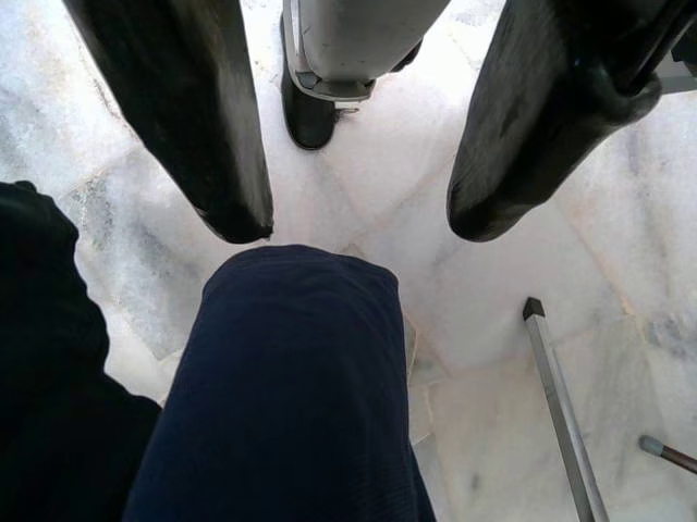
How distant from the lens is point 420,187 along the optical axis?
636mm

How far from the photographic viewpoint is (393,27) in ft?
0.657

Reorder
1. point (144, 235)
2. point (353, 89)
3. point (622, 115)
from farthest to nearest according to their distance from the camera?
1. point (144, 235)
2. point (353, 89)
3. point (622, 115)

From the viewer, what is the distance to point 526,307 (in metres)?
0.653

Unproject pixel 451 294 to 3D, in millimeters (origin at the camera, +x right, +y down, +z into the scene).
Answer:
(156, 39, 654)

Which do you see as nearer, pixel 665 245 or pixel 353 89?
pixel 353 89

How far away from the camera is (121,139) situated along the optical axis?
593mm

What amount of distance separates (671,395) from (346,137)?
668 mm

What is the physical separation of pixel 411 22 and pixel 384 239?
1.466ft

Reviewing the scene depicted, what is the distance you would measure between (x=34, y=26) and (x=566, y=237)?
80.3cm

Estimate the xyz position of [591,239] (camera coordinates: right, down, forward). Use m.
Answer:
(0.378, -0.044, 0.666)

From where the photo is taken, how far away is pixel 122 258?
0.604 meters

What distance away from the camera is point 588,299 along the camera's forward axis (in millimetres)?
673

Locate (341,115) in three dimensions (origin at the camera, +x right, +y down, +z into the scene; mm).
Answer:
(-9, -217, 616)

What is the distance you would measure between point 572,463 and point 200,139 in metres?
0.500

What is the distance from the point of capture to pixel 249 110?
0.250 ft

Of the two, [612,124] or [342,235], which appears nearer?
[612,124]

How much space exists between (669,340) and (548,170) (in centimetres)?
80.5

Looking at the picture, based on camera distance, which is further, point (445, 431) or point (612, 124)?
point (445, 431)

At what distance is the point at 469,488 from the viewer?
0.687 m

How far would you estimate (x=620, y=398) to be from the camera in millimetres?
693

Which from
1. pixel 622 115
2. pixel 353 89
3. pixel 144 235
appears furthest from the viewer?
pixel 144 235

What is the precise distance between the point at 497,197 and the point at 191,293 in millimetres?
596
